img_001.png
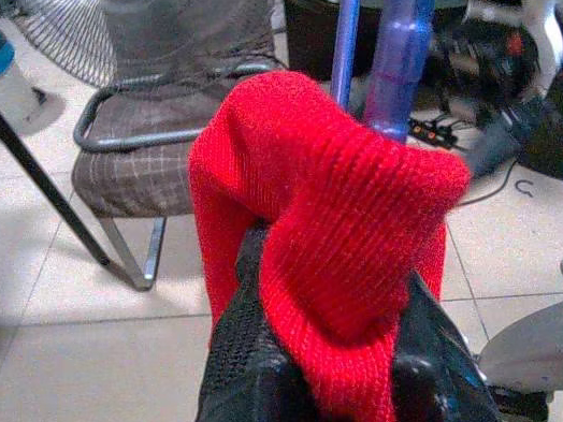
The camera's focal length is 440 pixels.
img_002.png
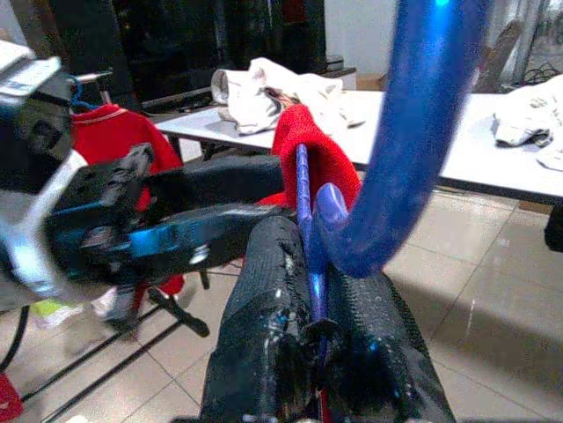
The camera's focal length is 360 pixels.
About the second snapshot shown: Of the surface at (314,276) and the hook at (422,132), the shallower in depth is the hook at (422,132).
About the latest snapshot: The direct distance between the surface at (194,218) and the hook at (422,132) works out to 10 centimeters.
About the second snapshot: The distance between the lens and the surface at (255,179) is 16 centimeters.
